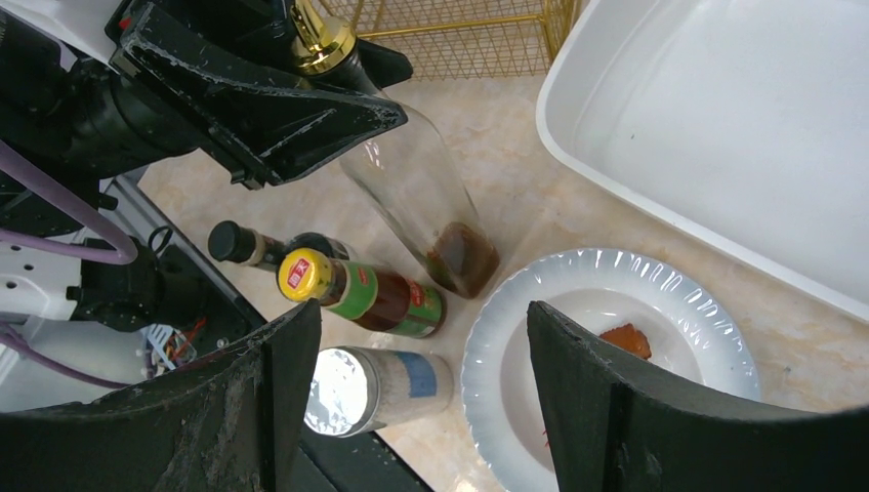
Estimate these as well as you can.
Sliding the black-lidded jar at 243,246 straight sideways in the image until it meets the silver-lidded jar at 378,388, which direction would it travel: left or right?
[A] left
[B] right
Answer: B
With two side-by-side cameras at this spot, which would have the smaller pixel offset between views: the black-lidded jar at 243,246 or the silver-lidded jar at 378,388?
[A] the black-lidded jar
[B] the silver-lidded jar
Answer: A
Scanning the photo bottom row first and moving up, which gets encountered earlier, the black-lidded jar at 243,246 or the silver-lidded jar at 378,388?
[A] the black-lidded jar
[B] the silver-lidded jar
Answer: B
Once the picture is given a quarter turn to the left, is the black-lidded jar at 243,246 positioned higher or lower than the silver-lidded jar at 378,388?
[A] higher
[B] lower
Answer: B
